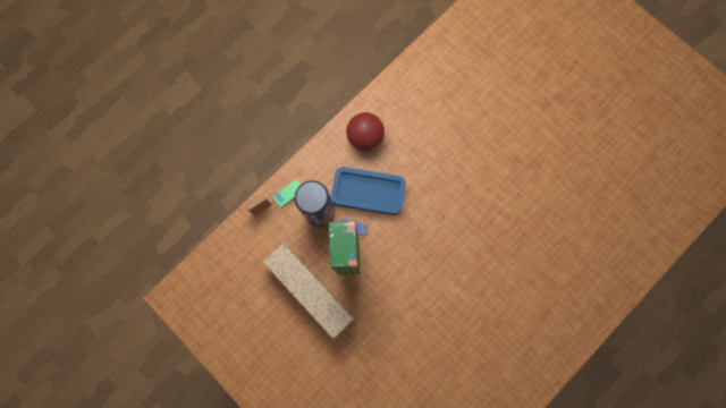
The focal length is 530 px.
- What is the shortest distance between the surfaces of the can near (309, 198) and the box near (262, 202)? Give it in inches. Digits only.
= 2
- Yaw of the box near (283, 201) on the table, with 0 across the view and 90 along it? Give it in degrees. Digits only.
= 38
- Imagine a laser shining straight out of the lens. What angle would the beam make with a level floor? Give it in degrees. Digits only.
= 79
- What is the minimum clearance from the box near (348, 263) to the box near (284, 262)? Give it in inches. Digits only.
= 1
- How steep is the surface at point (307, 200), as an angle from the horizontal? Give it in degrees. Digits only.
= 0
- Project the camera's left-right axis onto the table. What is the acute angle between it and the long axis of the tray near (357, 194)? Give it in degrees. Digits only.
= 10
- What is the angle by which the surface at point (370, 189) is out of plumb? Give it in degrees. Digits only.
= 90
